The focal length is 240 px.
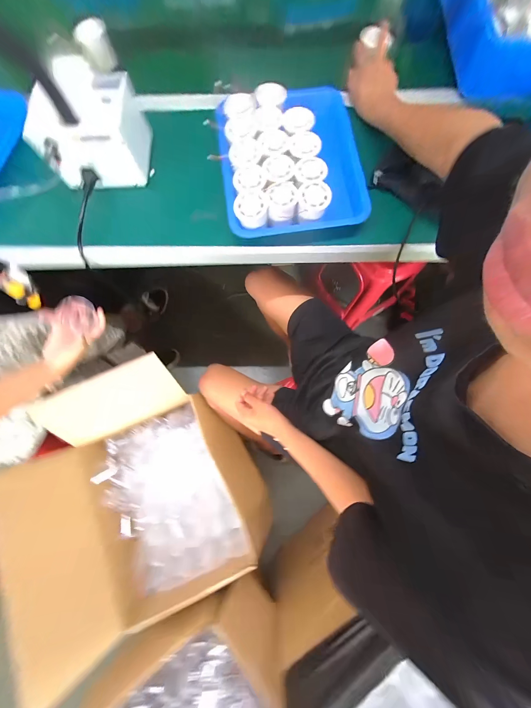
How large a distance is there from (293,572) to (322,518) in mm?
192

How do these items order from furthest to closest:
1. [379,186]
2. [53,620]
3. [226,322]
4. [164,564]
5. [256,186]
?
[226,322]
[164,564]
[53,620]
[379,186]
[256,186]

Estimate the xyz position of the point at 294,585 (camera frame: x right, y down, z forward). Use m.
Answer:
(0.089, 0.718, 0.748)

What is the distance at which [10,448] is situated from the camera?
0.575 metres

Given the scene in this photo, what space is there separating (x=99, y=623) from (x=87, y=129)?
3.391 ft

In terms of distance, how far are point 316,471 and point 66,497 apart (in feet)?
2.383

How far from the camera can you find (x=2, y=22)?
634 mm

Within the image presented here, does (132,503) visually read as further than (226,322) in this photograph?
No

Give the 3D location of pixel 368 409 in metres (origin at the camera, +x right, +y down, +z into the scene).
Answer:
(0.178, 0.097, 0.418)

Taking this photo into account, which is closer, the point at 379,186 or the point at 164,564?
the point at 379,186

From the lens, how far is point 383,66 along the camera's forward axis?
51.7 centimetres

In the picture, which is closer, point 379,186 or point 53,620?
point 379,186

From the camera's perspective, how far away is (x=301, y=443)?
47.2cm

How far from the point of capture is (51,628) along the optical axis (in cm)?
52.7

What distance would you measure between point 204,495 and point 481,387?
769 millimetres

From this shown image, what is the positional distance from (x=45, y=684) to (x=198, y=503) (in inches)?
15.80

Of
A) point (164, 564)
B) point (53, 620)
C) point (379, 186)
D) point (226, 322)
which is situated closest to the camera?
point (379, 186)

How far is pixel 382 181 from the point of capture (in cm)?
47.6

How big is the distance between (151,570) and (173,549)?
0.231 ft

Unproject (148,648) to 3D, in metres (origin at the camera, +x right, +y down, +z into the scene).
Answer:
(-0.311, 0.786, 0.643)

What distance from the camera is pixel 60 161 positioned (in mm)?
442

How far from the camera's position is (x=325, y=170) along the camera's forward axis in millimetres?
428

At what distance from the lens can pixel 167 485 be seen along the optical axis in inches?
28.98
